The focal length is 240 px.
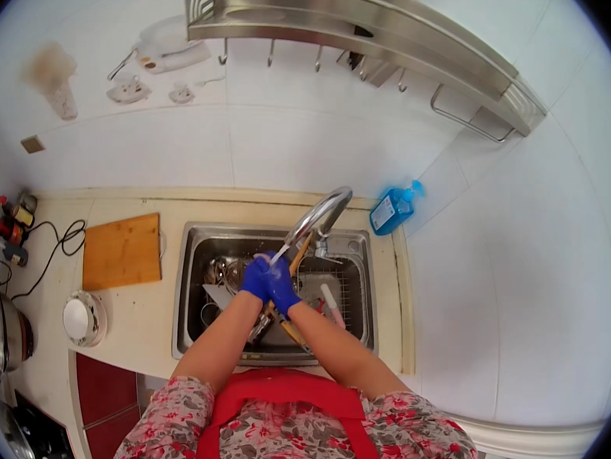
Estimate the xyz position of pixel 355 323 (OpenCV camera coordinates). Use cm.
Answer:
(16.8, 30.9, 73.7)

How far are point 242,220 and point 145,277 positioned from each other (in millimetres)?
363

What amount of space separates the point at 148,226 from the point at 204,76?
52.1cm

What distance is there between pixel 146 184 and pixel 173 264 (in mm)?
300

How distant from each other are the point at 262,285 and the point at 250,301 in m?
0.043

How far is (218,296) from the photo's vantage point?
2.447 ft

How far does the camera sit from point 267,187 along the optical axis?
74.9 centimetres

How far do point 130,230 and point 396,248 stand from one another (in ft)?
2.971

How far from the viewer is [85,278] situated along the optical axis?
0.531m

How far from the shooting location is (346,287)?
81.5cm

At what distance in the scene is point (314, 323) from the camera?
42.2cm

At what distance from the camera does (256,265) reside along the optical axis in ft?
1.626

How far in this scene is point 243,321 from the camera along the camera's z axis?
0.408m

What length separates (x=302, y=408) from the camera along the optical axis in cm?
23.5

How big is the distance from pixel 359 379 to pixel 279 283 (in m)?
0.248

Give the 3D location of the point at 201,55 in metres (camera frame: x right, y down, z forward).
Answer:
(-0.180, -0.312, 0.313)

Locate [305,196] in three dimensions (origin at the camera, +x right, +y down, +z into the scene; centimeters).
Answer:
(-0.1, -10.7, 77.9)

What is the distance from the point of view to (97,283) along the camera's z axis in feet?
1.775
